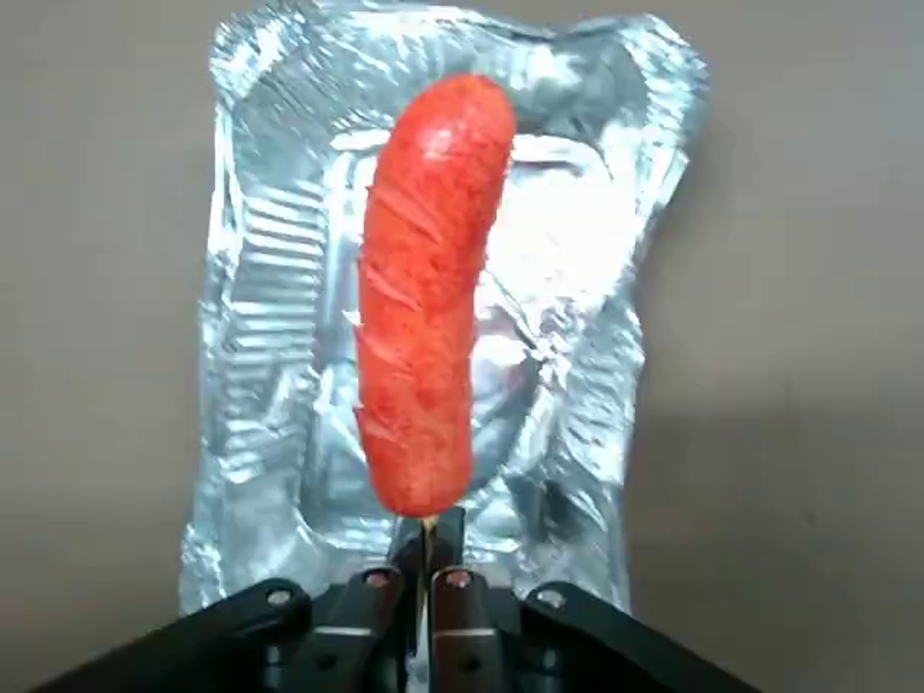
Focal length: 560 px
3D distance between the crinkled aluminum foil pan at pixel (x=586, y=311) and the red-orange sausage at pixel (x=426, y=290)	0.097 meters
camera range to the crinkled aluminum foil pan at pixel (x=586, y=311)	0.186 meters
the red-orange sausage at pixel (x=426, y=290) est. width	0.021 meters
